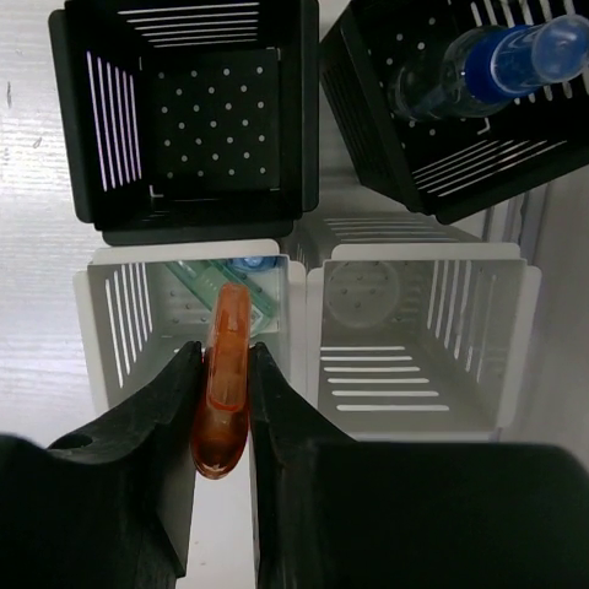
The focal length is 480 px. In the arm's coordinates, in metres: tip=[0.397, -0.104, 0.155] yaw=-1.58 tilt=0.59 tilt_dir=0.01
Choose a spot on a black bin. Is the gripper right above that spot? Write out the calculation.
Black bin: pixel (188, 97)
Where the gripper would land: (224, 352)
Offset right in the image ≈ -0.026 m
Offset up in the image ≈ 0.088 m
Image right, in the arm's axes = (cos(yaw), sin(yaw)) = (cos(-1.58), sin(-1.58)) = (-0.009, -1.000)
Image up, in the arm's axes = (-sin(yaw), cos(yaw)) = (1.000, -0.009)
Move = offset right × image right + offset up × image up = -0.026 × (-0.009, -1.000) + 0.088 × (1.000, -0.009) = (0.088, 0.025) m
Target = tip + move = (0.397, -0.104) + (0.088, 0.025) = (0.485, -0.079) m
Distance to move = √(0.088² + 0.025²) = 0.091 m
Lined up (within 0.02 m)? 0.091 ≥ 0.02, so no
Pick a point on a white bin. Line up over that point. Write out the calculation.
White bin: pixel (420, 309)
Where the gripper would land: (224, 352)
Offset right in the image ≈ 0.106 m
Offset up in the image ≈ -0.028 m (measured in the arm's xy plane; from this camera angle, the point appears above the landing spot)
Image right, in the arm's axes = (cos(yaw), sin(yaw)) = (cos(-1.58), sin(-1.58)) = (-0.009, -1.000)
Image up, in the arm's axes = (-sin(yaw), cos(yaw)) = (1.000, -0.009)
Move = offset right × image right + offset up × image up = 0.106 × (-0.009, -1.000) + (-0.028) × (1.000, -0.009) = (-0.029, -0.106) m
Target = tip + move = (0.397, -0.104) + (-0.029, -0.106) = (0.368, -0.210) m
Distance to move = √((-0.029)² + (-0.106)²) = 0.110 m
Lined up already (within 0.02 m)? 0.110 ≥ 0.02, so no
